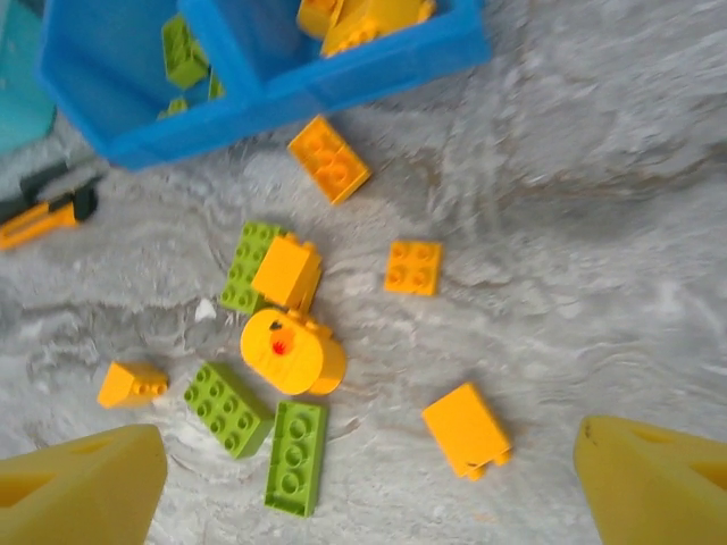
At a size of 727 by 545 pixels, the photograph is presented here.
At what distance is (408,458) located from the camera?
253 millimetres

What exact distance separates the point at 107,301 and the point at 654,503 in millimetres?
429

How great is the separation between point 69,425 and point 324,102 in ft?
1.137

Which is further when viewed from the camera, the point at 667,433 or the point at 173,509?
the point at 173,509

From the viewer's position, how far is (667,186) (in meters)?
0.228

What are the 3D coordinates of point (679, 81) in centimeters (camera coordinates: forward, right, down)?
(23.7, 17.0, -10.4)

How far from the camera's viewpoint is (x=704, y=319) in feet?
0.684

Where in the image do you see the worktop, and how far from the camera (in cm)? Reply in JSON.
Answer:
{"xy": [591, 227], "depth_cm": 23.9}

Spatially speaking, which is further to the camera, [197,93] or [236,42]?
[197,93]

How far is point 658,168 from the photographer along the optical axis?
0.232 meters

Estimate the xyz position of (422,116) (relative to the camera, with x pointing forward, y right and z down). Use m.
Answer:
(0.301, 0.039, -0.106)

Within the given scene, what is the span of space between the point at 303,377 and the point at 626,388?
169 mm

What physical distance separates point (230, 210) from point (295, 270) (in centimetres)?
11.2

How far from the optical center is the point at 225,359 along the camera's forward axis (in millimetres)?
325

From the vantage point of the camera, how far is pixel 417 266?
0.877ft

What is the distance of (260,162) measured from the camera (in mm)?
354

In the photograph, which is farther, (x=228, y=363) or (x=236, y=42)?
(x=228, y=363)

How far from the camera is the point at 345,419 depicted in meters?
0.274
